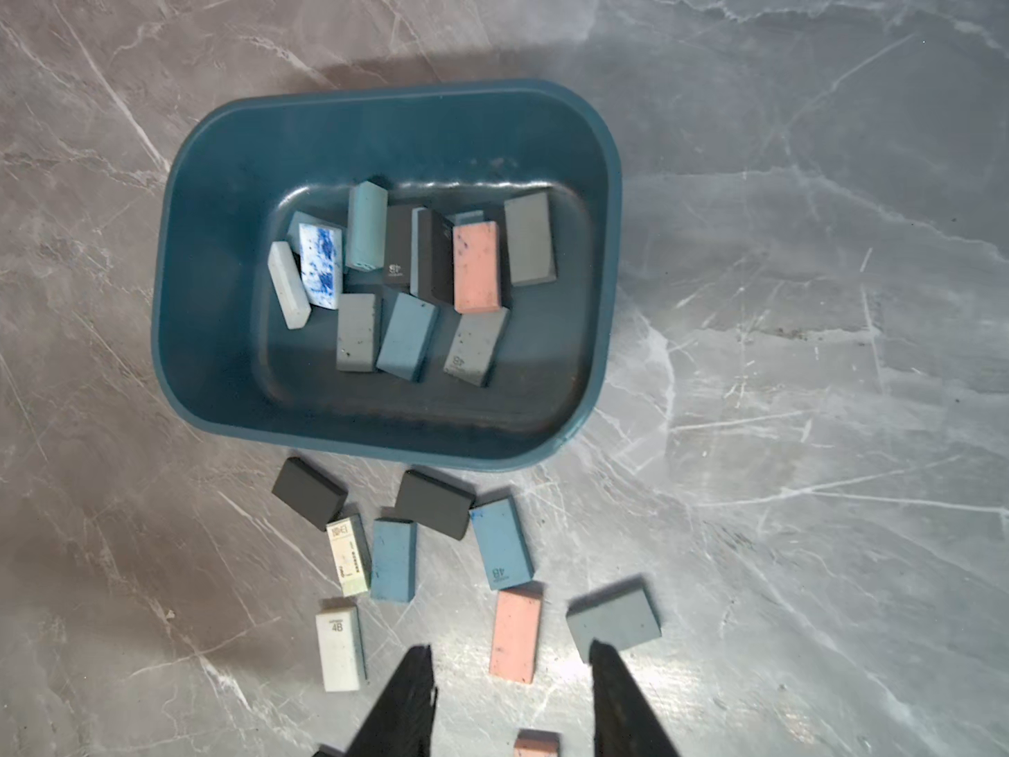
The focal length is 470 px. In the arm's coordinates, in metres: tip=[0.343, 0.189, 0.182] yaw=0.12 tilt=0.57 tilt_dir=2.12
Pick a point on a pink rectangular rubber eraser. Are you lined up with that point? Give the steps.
Pink rectangular rubber eraser: at (473, 238)
Where the gripper would land: (592, 520)
Error right in the picture ≈ -0.061 m
Error up in the picture ≈ 0.143 m
Picture right, in the arm's axes = (cos(yaw), sin(yaw)) = (cos(0.12), sin(0.12)) = (0.993, 0.120)
Picture up, in the arm's axes = (-sin(yaw), cos(yaw)) = (-0.120, 0.993)
Move = error right × picture right + error up × picture up = -0.061 × (0.993, 0.120) + 0.143 × (-0.120, 0.993) = (-0.078, 0.135) m
New position = tip + move = (0.343, 0.189) + (-0.078, 0.135) = (0.265, 0.324) m
Distance to move = √((-0.078)² + 0.135²) = 0.156 m
Lined up (within 0.02 m)? 0.156 ≥ 0.02, so no
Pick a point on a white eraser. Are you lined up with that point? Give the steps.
White eraser: at (339, 622)
Where the gripper would land: (592, 520)
Error right in the picture ≈ -0.152 m
Error up in the picture ≈ -0.063 m
Picture right, in the arm's axes = (cos(yaw), sin(yaw)) = (cos(0.12), sin(0.12)) = (0.993, 0.120)
Picture up, in the arm's axes = (-sin(yaw), cos(yaw)) = (-0.120, 0.993)
Move = error right × picture right + error up × picture up = -0.152 × (0.993, 0.120) + (-0.063) × (-0.120, 0.993) = (-0.143, -0.081) m
New position = tip + move = (0.343, 0.189) + (-0.143, -0.081) = (0.200, 0.108) m
Distance to move = √((-0.143)² + (-0.081)²) = 0.164 m
Lined up (within 0.02 m)? 0.164 ≥ 0.02, so no
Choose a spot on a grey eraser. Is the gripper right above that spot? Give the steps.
Grey eraser: at (357, 307)
Where the gripper would land: (592, 520)
Error right in the picture ≈ -0.138 m
Error up in the picture ≈ 0.114 m
Picture right, in the arm's axes = (cos(yaw), sin(yaw)) = (cos(0.12), sin(0.12)) = (0.993, 0.120)
Picture up, in the arm's axes = (-sin(yaw), cos(yaw)) = (-0.120, 0.993)
Move = error right × picture right + error up × picture up = -0.138 × (0.993, 0.120) + 0.114 × (-0.120, 0.993) = (-0.151, 0.097) m
New position = tip + move = (0.343, 0.189) + (-0.151, 0.097) = (0.192, 0.286) m
Distance to move = √((-0.151)² + 0.097²) = 0.179 m
Lined up (within 0.02 m)? 0.179 ≥ 0.02, so no
